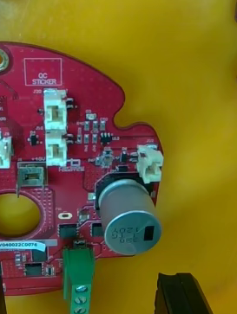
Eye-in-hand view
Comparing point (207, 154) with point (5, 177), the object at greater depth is point (207, 154).
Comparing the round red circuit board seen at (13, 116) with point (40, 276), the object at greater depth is point (40, 276).
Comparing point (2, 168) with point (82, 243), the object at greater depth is point (82, 243).
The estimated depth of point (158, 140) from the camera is 10.1 cm.
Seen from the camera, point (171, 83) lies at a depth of 10.7 cm.
